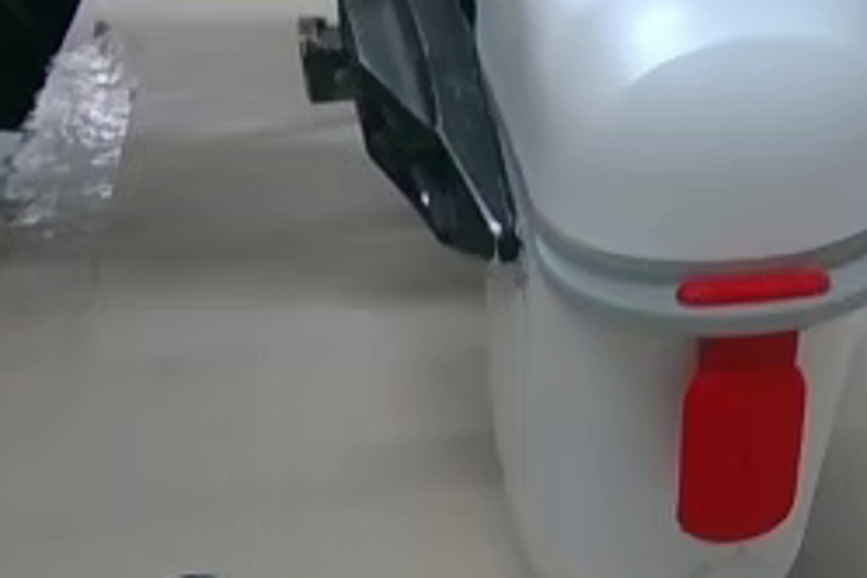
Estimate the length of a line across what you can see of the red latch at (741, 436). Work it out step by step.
True span ≈ 1.4 cm
Opposite edges: (680, 433), (802, 439)
Span in pixels = √((802 − 680)² + (439 − 433)²) = 122 px
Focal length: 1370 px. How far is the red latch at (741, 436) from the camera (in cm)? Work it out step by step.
Distance from the camera = focal length × true span ÷ span in pixels = 1370 × 1.4 ÷ 122 = 15.7 cm
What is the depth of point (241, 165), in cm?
33.2
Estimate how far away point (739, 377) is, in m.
0.155
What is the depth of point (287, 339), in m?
0.271
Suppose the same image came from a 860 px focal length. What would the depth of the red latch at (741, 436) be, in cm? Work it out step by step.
Distance from the camera = focal length × true span ÷ span in pixels = 860 × 1.4 ÷ 122 = 9.9 cm
